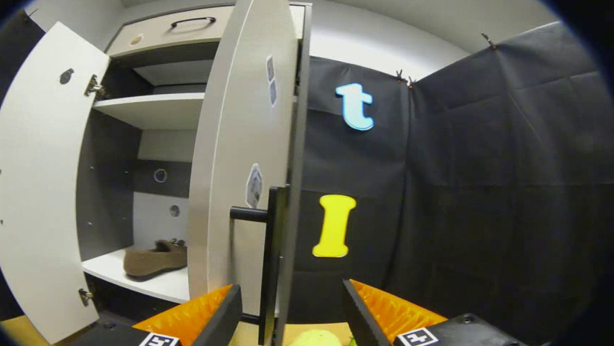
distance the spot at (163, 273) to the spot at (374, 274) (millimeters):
967
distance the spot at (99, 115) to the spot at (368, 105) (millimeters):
1169
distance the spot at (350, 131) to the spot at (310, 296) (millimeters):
945
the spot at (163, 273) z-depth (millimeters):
439
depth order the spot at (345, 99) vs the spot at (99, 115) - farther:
spot at (345, 99)
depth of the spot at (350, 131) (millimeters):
1101
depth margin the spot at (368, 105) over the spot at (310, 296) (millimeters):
175
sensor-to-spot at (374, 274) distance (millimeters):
1024
